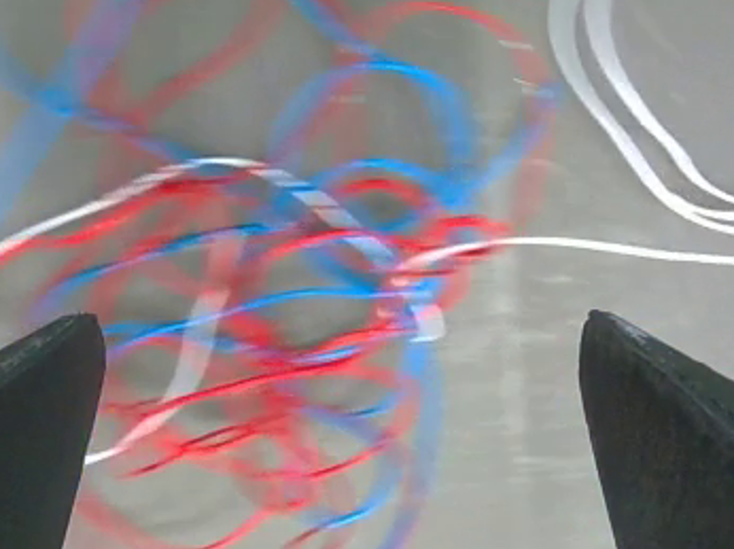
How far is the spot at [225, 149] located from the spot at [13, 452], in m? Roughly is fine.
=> roughly 0.18 m
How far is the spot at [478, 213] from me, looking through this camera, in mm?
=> The camera is 293 mm from the spot at [478, 213].
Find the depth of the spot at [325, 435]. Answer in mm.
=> Around 300 mm.
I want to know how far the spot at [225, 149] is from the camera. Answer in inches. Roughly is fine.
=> Its depth is about 11 in.
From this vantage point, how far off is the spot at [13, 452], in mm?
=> Close to 109 mm.
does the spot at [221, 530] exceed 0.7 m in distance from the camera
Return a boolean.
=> False
